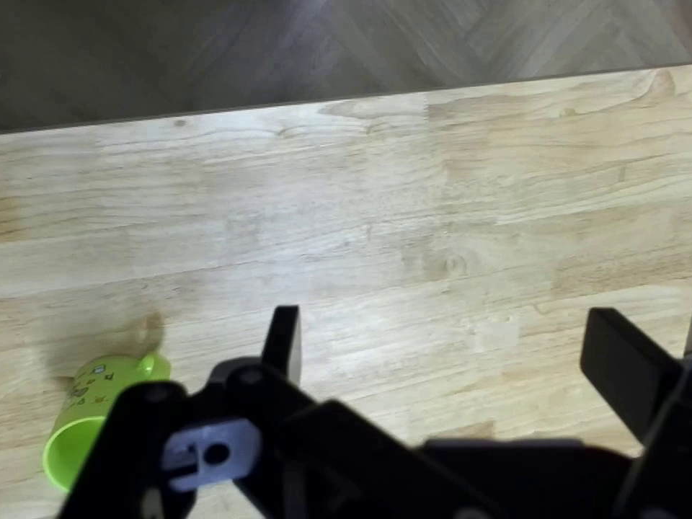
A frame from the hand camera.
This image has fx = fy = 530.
* **camera depth of the spot at (603, 175) (cm):** 55.2
* **depth reading for the spot at (354, 81) (cm):** 115.1
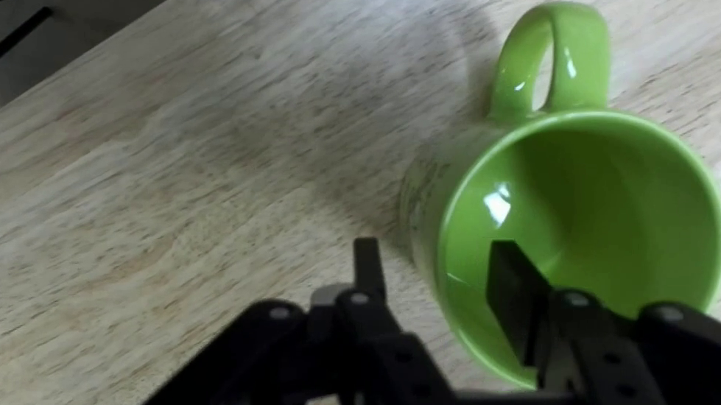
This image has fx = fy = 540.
* **camera depth of the spot at (217, 105) (cm):** 24.1
* **depth reading for the spot at (405, 13) (cm):** 23.8
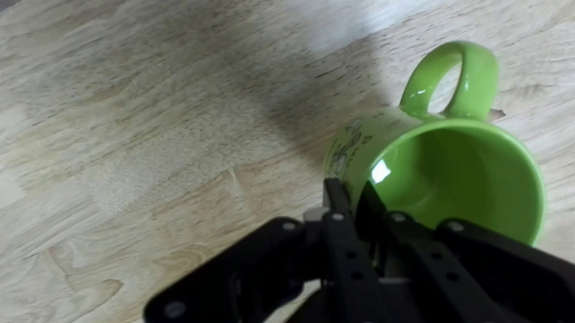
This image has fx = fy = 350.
* **camera depth of the spot at (373, 208) (cm):** 14.0
* **depth reading for the spot at (189, 137) (cm):** 29.8
